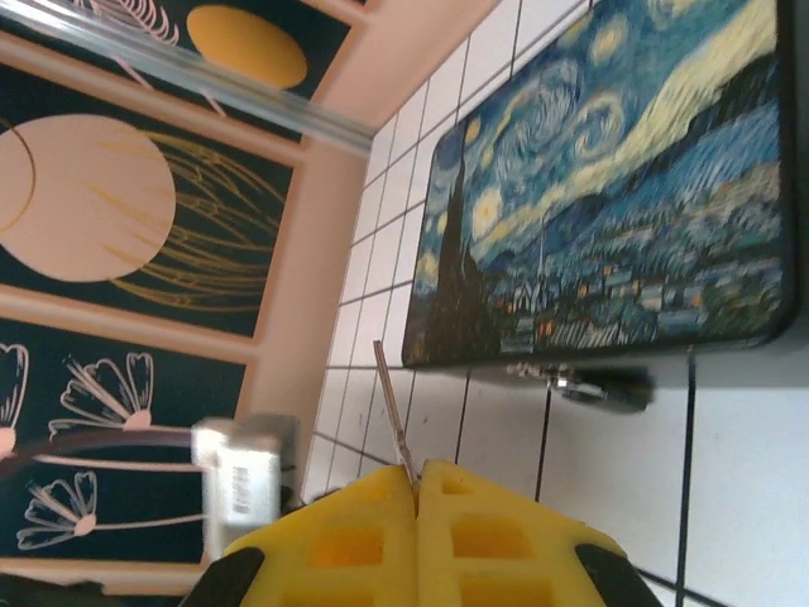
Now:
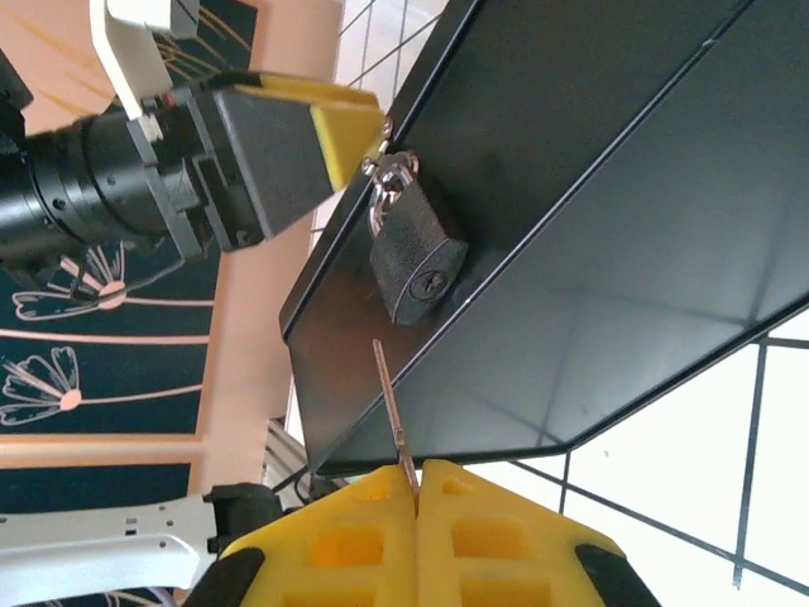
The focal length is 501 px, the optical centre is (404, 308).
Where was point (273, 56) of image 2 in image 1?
[303, 209]
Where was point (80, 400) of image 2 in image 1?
[94, 525]
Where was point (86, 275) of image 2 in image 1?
[116, 403]
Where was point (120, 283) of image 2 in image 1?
[147, 413]
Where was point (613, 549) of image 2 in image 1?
on the gripper
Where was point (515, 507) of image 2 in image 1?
on the gripper
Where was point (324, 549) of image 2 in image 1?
on the gripper
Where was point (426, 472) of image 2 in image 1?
on the gripper
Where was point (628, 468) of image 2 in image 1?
out of view
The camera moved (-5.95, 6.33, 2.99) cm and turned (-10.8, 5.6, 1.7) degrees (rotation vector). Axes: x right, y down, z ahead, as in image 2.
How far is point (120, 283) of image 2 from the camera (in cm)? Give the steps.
Same point in image 1: (147, 413)
Lens distortion: small
Without the rotation = (147, 413) rotated by (10.8, -5.6, -1.7) degrees = (91, 329)
Disparity in y = 329 − 283 = 46 px
Pixels from centre = 329 − 308 = 21 px
Depth = (focal length × move down − pixels from centre × move ahead) ÷ disparity = (501 × 6.33 − 21 × 2.99) ÷ 46 = (3171.33 − 62.79) ÷ 46 = 3108.54 ÷ 46 = 67.6 cm
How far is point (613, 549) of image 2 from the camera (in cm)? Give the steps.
Same point in image 1: it moves with the camera, so can't triangulate
Depth by eye ≈ 6.2 cm
